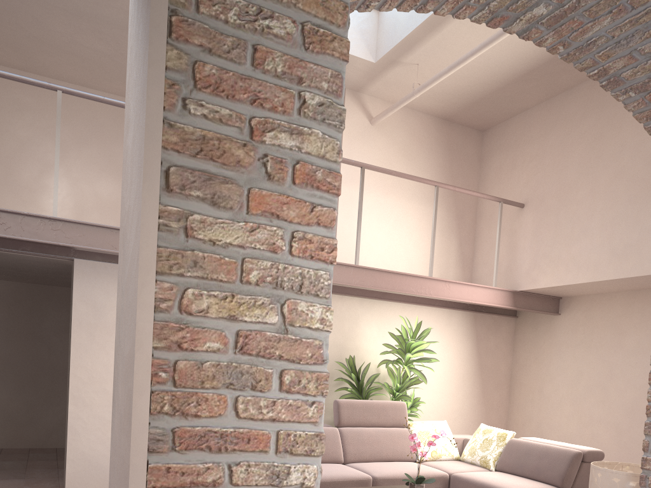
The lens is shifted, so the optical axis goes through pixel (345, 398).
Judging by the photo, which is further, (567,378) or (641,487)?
(567,378)

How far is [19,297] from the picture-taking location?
6.97 meters

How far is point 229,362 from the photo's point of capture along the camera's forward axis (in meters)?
1.28

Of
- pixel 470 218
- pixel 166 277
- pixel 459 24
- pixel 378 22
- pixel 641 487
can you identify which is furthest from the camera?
pixel 470 218

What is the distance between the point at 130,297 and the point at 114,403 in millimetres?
347

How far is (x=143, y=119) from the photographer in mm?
1174

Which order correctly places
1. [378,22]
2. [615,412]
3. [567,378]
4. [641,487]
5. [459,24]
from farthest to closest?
1. [567,378]
2. [615,412]
3. [378,22]
4. [459,24]
5. [641,487]

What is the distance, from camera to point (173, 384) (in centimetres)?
123

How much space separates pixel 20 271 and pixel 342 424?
3.73 m

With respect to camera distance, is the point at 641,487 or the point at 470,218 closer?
the point at 641,487

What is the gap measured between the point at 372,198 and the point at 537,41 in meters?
4.50

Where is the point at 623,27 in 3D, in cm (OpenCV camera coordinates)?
(95, -126, 196)

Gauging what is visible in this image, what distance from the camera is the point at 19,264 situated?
542cm

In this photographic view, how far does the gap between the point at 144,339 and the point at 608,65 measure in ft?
6.72

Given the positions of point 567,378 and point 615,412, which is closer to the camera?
point 615,412

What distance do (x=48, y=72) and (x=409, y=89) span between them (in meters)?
3.94

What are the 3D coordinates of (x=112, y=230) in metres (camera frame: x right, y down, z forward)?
(-1.83, -1.32, 4.53)

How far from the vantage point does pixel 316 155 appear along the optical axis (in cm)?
134

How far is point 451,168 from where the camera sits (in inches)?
273

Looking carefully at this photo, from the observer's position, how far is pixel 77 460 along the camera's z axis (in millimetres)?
5025

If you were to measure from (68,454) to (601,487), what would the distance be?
4240 mm

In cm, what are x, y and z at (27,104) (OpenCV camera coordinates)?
(-350, -323, 635)

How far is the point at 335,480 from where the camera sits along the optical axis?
456cm
